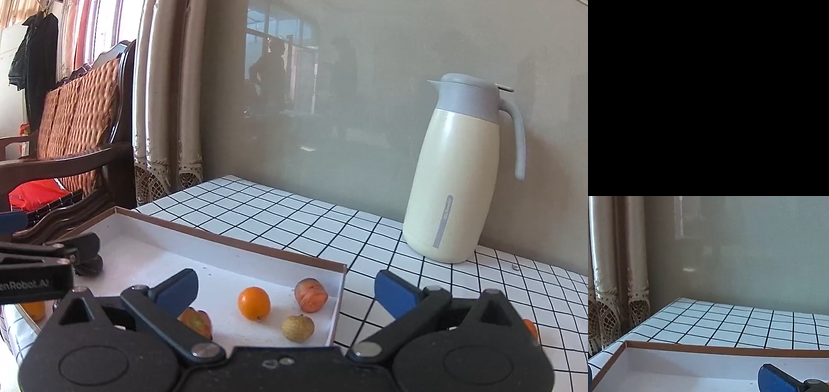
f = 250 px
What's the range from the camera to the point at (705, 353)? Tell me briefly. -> 12.2 in from the camera.
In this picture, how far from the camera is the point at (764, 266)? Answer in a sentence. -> I'd estimate 23.5 in.
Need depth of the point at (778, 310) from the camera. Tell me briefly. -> Roughly 23.9 in.
